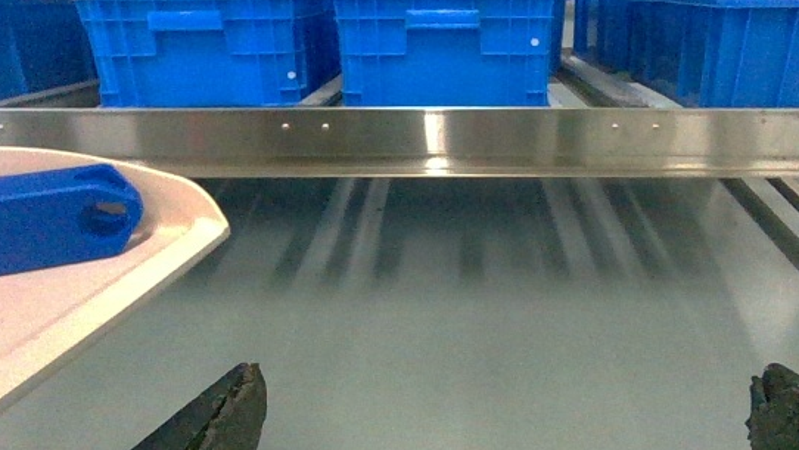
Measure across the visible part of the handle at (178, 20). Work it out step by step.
True size ≈ 10.4 cm
Opposite edges: (148, 20), (221, 20)
Size in pixels = 221 - 148 = 73 px
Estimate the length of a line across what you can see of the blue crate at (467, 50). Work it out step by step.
True size ≈ 29.9 cm
Opposite edges: (341, 50), (550, 50)
Size in pixels = 550 - 341 = 209 px
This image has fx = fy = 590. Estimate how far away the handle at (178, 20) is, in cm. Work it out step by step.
Depth = focal length * true size / size in pixels = 590 * 10.4 / 73 = 84.1 cm
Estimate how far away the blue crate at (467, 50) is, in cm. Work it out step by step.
Depth = focal length * true size / size in pixels = 590 * 29.9 / 209 = 84.4 cm
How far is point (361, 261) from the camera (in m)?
1.16
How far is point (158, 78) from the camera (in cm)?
88.5
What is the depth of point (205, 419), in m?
0.08
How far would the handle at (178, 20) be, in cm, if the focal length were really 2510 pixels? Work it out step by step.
Depth = focal length * true size / size in pixels = 2510 * 10.4 / 73 = 357.6 cm
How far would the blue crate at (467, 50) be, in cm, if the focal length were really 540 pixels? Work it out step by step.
Depth = focal length * true size / size in pixels = 540 * 29.9 / 209 = 77.3 cm
